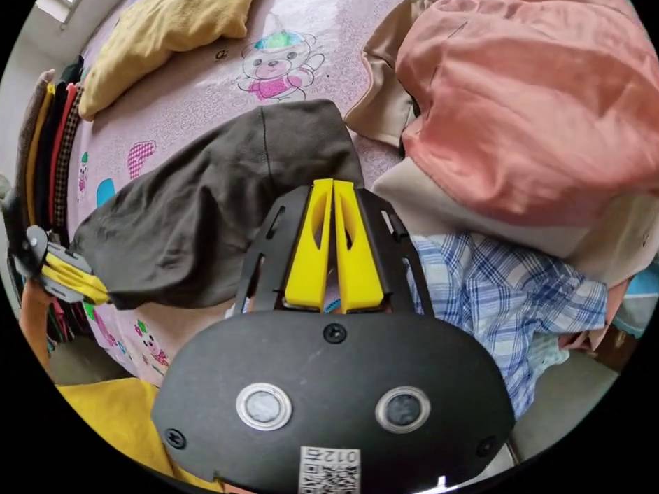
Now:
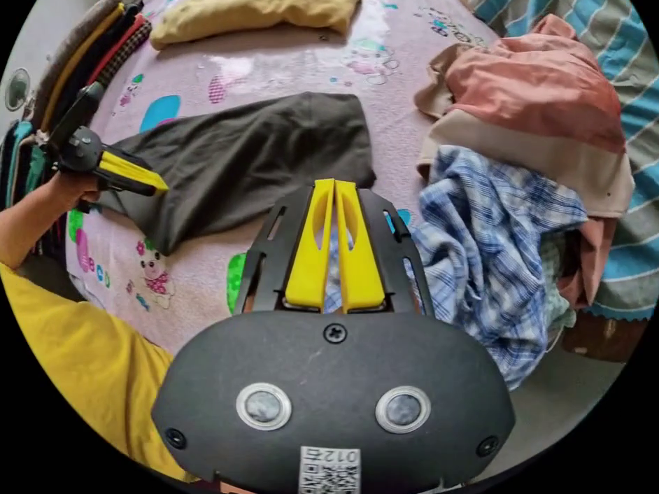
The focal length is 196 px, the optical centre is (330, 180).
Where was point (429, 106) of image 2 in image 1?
[377, 125]
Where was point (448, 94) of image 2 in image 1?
[406, 96]
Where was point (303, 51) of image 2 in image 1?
[197, 86]
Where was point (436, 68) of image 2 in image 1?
[379, 54]
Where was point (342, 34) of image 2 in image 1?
[242, 40]
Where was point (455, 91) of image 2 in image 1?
[414, 95]
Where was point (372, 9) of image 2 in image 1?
out of view
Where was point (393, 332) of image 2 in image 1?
on the gripper
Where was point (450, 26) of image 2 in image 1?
out of view
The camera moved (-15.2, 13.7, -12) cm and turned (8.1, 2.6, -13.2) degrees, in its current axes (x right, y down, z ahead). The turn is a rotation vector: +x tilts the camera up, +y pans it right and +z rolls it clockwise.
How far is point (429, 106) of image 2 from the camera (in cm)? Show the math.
Same point in image 1: (377, 125)
Lens distortion: too large to triangulate
Depth by eye ≈ 37.1 cm
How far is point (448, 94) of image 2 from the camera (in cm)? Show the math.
Same point in image 1: (406, 96)
Lens distortion: too large to triangulate
Depth by eye ≈ 37.2 cm
